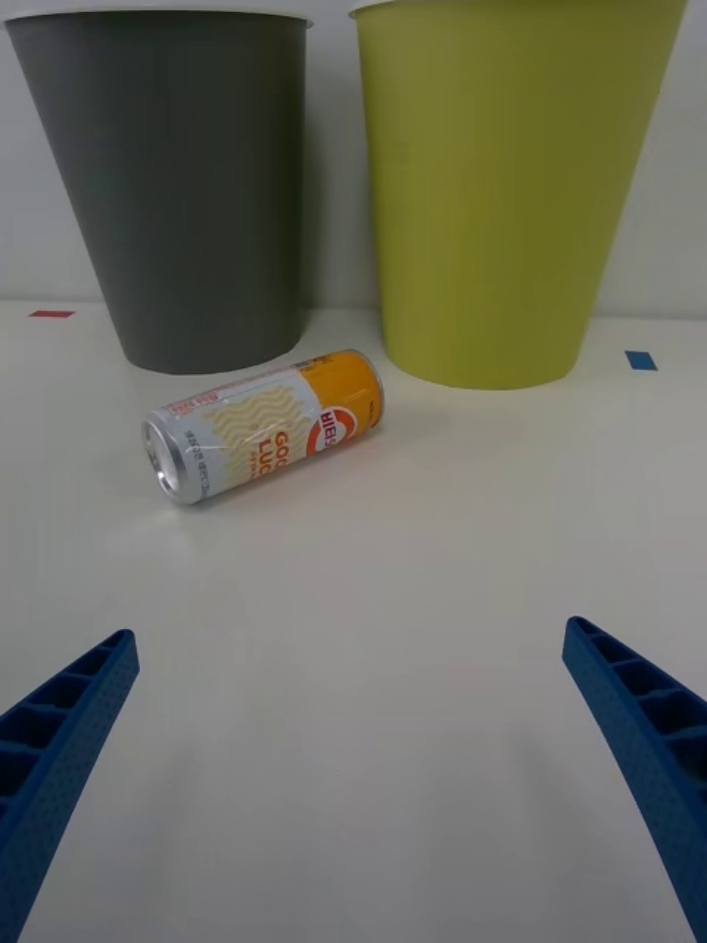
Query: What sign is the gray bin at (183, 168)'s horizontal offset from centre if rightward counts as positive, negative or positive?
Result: negative
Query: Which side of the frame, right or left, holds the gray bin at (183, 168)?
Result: left
